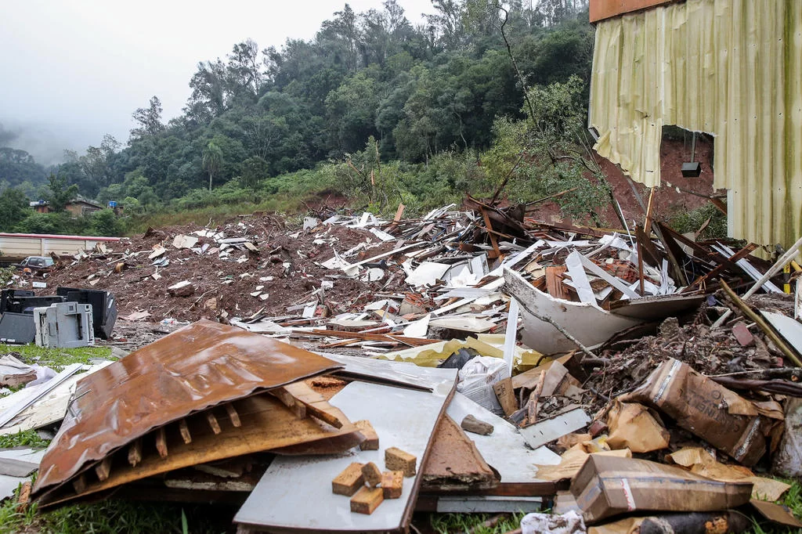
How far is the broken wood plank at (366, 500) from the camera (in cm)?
181.9
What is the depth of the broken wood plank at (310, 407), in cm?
238.1
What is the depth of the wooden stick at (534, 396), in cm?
325.6
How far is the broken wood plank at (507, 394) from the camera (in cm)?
345.1
